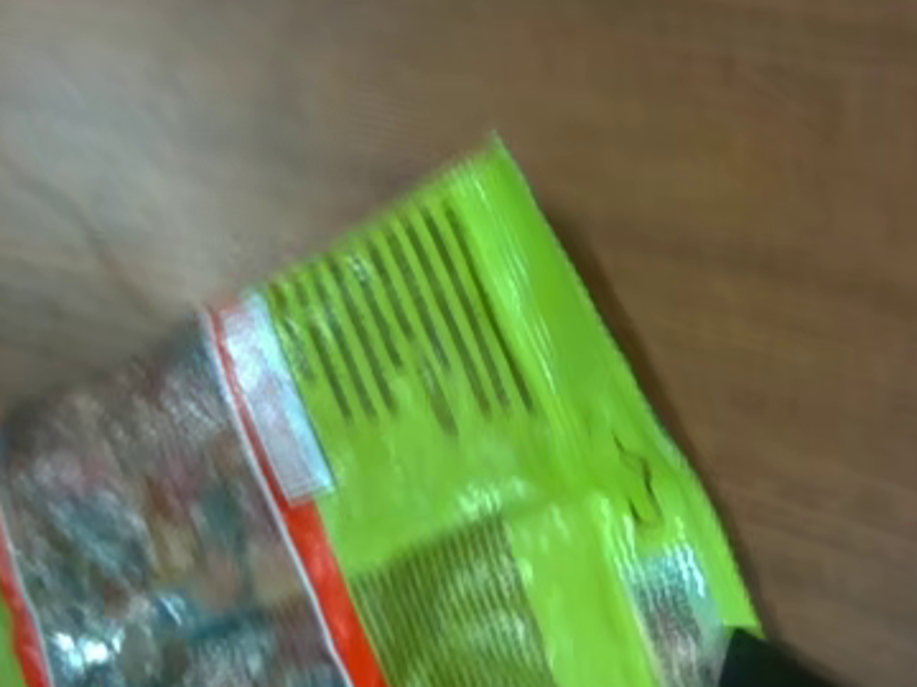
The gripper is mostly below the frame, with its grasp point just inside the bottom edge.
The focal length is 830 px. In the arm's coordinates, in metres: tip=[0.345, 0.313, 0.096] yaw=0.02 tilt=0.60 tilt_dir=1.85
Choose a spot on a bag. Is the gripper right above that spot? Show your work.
Bag: pixel (352, 594)
Spot straight below the gripper: (416, 575)
Gap right in the picture: about -0.015 m
Gap up in the picture: about -0.005 m
Picture right, in the arm's axes = (cos(yaw), sin(yaw)) = (cos(0.02), sin(0.02)) = (1.000, 0.020)
Picture up, in the arm's axes = (-sin(yaw), cos(yaw)) = (-0.020, 1.000)
Move = gap right * picture right + gap up * picture up = -0.015 * (1.000, 0.020) + (-0.005) * (-0.020, 1.000) = (-0.015, -0.005) m
Goal = tip + move = (0.345, 0.313) + (-0.015, -0.005) = (0.330, 0.308) m
Distance to move = sqrt((-0.015)^2 + (-0.005)^2) = 0.016 m
Lined up (within 0.02 m)? 0.016 < 0.02, so yes
